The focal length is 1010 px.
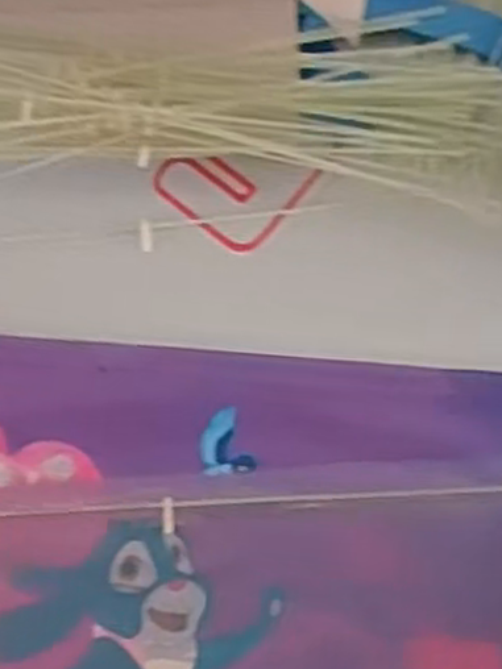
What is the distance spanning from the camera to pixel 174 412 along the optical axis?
1.615 ft

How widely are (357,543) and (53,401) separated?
6.40 inches

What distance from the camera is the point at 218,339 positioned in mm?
516

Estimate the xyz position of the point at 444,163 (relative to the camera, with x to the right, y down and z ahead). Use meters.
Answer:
(0.098, -0.085, 0.539)

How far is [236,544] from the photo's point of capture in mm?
466

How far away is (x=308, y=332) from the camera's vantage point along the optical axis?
1.695 feet

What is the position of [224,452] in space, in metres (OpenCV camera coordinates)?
(-0.013, 0.057, 0.486)

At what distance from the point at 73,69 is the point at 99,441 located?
0.620 feet

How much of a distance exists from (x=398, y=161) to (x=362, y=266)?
5.8cm

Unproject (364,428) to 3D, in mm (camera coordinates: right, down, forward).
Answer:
(55, 46, 493)

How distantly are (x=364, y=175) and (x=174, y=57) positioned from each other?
0.374ft

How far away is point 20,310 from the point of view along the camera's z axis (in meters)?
0.518

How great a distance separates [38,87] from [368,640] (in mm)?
316

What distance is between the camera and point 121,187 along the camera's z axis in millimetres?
528

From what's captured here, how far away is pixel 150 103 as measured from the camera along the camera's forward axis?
1.723 ft

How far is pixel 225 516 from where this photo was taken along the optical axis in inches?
18.52

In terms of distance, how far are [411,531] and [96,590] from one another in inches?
5.88

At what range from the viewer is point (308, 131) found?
1.747ft
